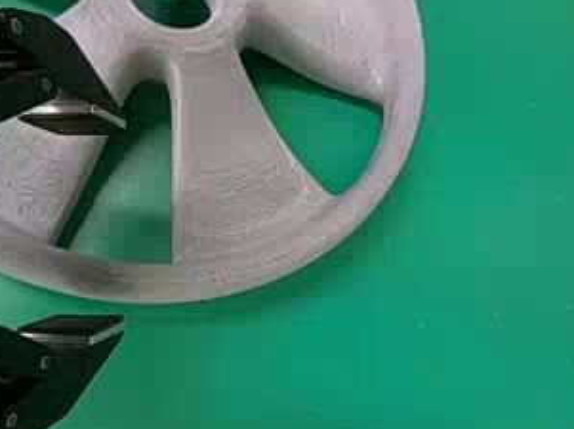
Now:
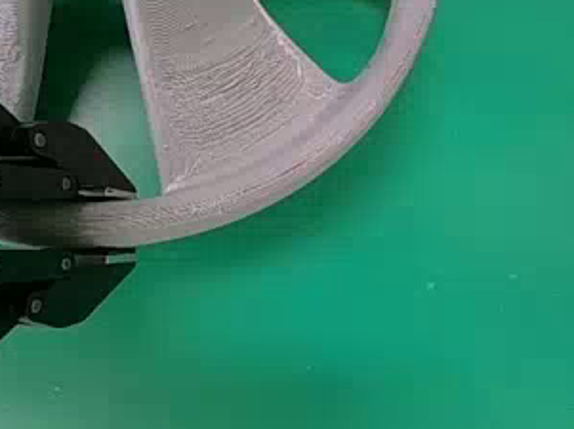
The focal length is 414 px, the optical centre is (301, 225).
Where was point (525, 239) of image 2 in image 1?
[506, 279]
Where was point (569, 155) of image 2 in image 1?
[538, 200]
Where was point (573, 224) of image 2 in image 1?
[549, 262]
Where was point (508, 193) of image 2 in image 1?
[485, 238]
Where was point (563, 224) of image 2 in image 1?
[540, 263]
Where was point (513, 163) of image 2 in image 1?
[488, 210]
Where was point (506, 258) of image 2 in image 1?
[490, 298]
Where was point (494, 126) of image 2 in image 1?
[467, 179]
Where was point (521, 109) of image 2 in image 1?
[490, 162]
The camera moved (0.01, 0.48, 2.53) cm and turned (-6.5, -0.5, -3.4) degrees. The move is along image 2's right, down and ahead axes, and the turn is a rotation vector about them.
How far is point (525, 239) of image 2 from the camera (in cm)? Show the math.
Same point in image 1: (506, 279)
Lens distortion: small
With the camera's turn undone = (506, 279) rotated by (6.5, 0.5, 3.4) degrees = (506, 244)
Disparity in x = 506 - 525 = -19 px
Pixels from centre = 506 - 301 = 205 px
Depth = (focal length * move right - pixels from centre * move ahead) / disparity = (414 * 0.01 - 205 * 2.53) / (-19) = (4.14 - 518.65) / (-19) = -514.51 / (-19) = 27.1 cm
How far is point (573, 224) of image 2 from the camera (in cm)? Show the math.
Same point in image 1: (549, 262)
Lens distortion: small
With the camera's turn undone = (549, 262) rotated by (6.5, 0.5, 3.4) degrees = (551, 230)
Disparity in x = 551 - 573 = -22 px
Pixels from centre = 551 - 301 = 250 px
Depth = (focal length * move right - pixels from centre * move ahead) / disparity = (414 * 0.01 - 250 * 2.53) / (-22) = (4.14 - 632.5) / (-22) = -628.36 / (-22) = 28.6 cm
